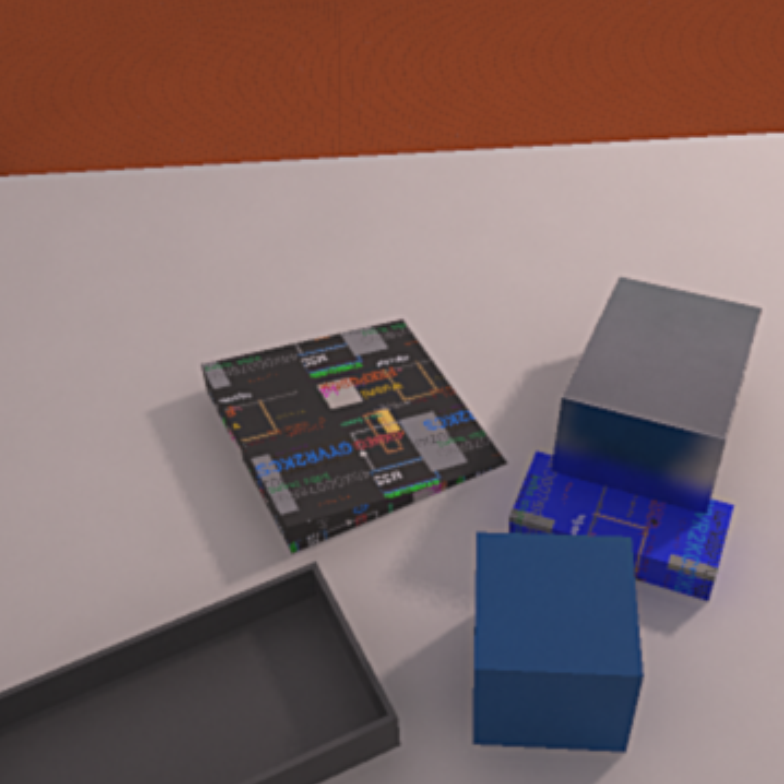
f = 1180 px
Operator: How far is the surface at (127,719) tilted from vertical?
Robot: about 90°
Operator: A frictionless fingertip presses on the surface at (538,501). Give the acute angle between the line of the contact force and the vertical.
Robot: about 0°
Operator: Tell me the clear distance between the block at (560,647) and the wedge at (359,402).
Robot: about 6.3 cm
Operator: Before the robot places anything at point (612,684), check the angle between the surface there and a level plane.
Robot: about 88°
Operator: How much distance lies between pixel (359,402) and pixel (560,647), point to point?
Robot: about 18.6 cm
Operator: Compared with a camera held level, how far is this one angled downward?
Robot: about 48°
